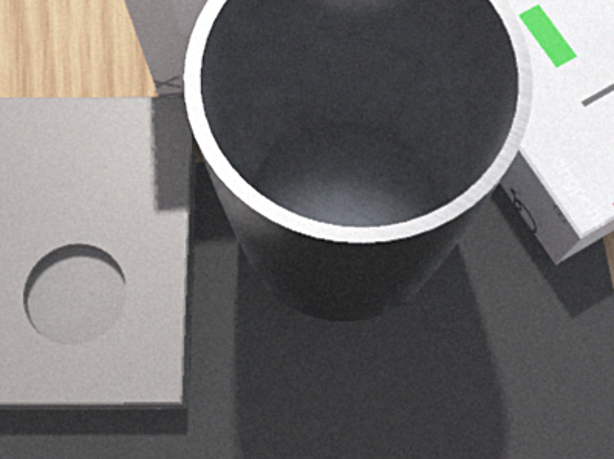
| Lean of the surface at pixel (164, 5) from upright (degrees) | 0 |
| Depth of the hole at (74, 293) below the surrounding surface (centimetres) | 0.5 |
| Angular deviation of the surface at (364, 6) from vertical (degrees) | 2 |
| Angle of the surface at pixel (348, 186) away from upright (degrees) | 90 |
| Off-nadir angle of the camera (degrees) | 16 |
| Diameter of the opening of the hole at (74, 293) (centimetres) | 2.6 |
